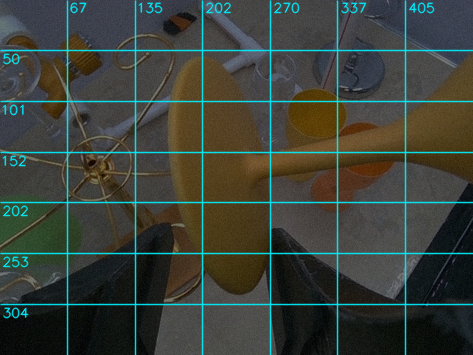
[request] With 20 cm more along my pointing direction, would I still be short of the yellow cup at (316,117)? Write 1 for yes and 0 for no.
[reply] 1
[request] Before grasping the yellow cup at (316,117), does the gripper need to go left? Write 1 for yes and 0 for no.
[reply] 0
